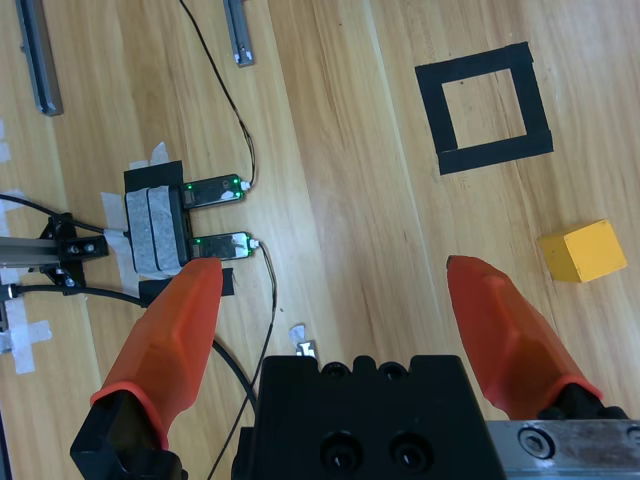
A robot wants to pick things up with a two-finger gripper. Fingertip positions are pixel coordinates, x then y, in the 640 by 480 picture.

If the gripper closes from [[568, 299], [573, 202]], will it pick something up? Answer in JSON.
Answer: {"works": true}

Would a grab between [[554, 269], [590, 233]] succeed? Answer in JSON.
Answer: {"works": false, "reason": "too_narrow"}

